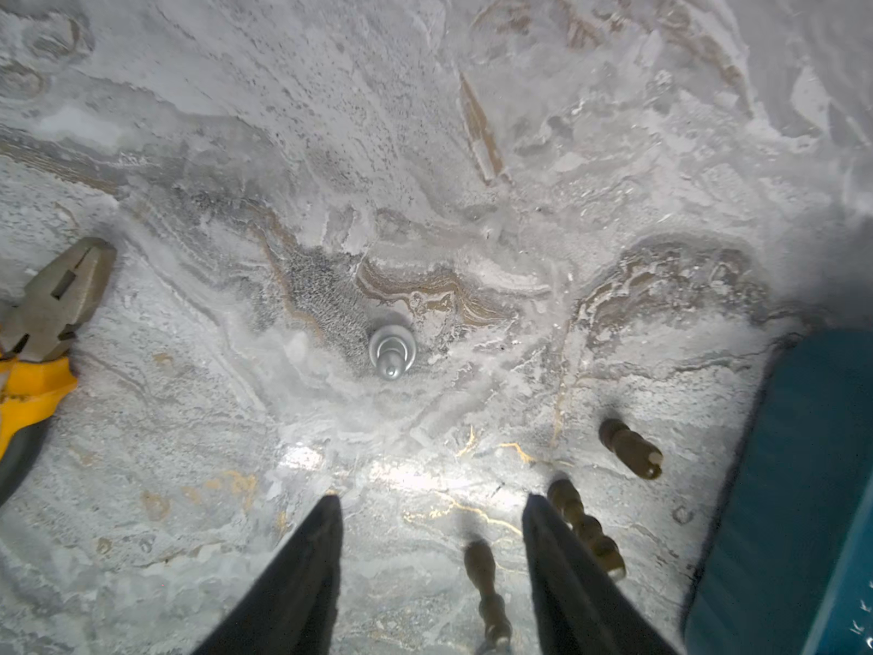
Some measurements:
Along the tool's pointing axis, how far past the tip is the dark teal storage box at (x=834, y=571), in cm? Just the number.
3.0
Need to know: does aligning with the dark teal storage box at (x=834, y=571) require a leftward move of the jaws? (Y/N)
N
